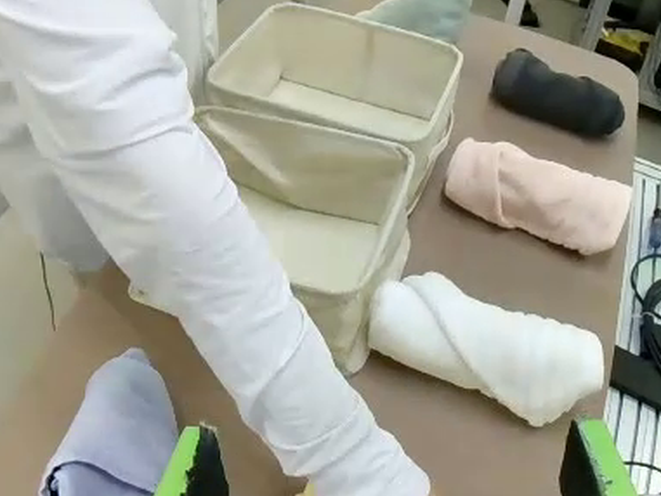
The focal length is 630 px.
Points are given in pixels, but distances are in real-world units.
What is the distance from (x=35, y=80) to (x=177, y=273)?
0.529 ft

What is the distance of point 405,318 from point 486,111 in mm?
460

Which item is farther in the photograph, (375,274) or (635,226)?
(635,226)

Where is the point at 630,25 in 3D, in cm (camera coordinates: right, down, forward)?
(151.4, -116.0, 282.9)

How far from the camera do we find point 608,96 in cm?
87.1

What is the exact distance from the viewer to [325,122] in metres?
0.70

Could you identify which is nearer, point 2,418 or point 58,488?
point 58,488

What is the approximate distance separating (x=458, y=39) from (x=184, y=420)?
73.4cm

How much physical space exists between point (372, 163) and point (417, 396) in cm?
25.9

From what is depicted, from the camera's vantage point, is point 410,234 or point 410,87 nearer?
point 410,234

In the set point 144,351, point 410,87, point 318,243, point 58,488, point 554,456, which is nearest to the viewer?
point 58,488

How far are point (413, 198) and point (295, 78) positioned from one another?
292mm

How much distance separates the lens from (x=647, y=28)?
2788 mm

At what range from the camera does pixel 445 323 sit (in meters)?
0.60

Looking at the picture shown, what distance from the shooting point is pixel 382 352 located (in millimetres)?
661

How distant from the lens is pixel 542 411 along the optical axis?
23.01 inches

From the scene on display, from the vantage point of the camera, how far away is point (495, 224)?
78.7 centimetres

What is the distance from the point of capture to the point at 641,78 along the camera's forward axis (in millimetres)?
2326

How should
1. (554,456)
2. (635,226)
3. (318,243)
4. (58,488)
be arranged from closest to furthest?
(58,488) < (554,456) < (318,243) < (635,226)

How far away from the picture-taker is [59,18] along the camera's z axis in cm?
35.8

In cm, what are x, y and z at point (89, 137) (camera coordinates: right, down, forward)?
(-15.6, -7.1, 38.2)

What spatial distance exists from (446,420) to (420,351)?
80 mm

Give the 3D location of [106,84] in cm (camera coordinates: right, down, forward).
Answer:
(-14.3, -10.4, 37.5)
